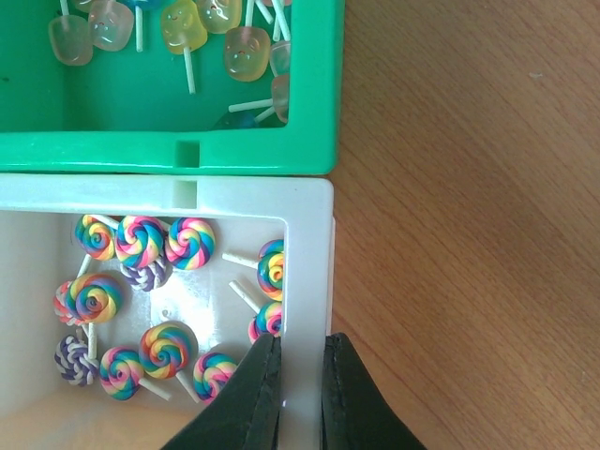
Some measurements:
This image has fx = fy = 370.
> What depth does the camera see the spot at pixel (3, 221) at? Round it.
16cm.
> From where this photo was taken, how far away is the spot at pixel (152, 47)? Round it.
17cm.
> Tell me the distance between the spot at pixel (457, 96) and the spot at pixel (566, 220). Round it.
6cm.
